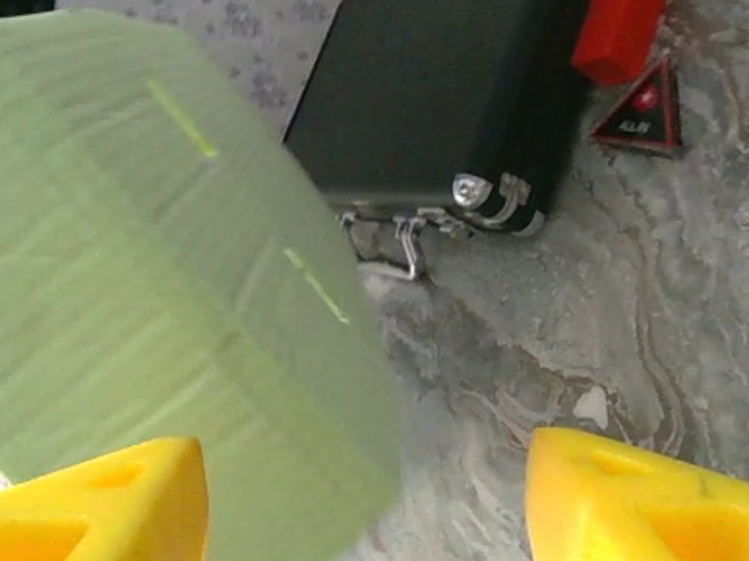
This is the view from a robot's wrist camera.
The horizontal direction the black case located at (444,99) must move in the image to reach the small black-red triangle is right.
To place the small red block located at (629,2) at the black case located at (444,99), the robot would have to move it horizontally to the left in the image.
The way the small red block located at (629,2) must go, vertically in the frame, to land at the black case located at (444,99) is down.
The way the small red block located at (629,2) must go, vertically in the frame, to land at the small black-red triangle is down.
